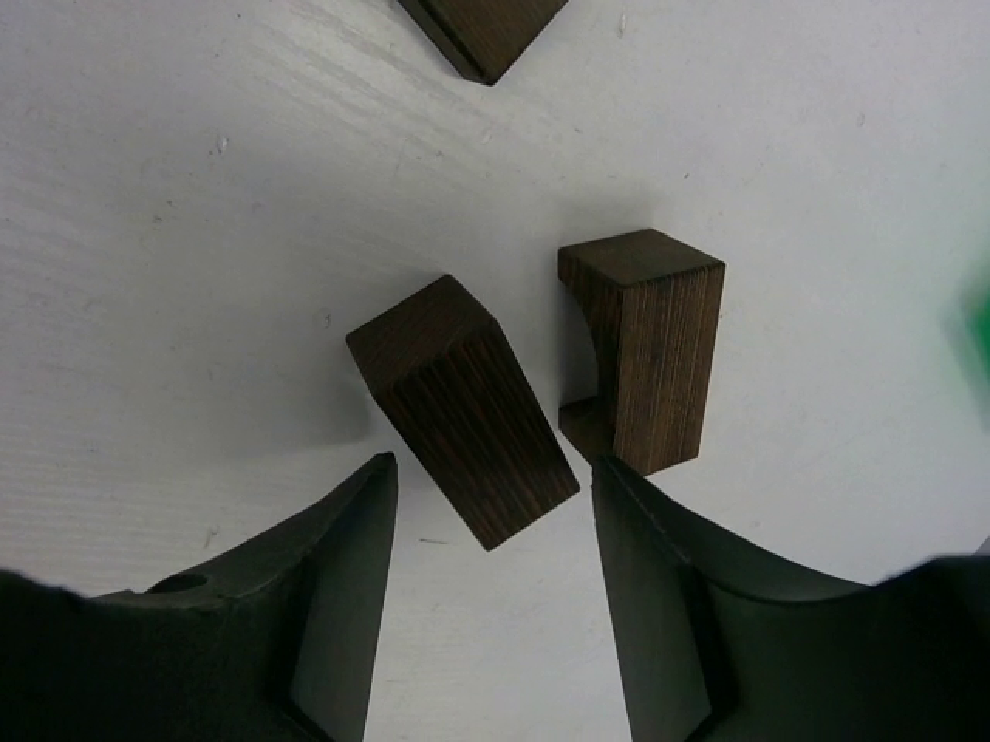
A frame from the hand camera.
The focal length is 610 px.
distance left right from fingers to the tilted dark block at (466, 408) (m)?

left by 0.007 metres

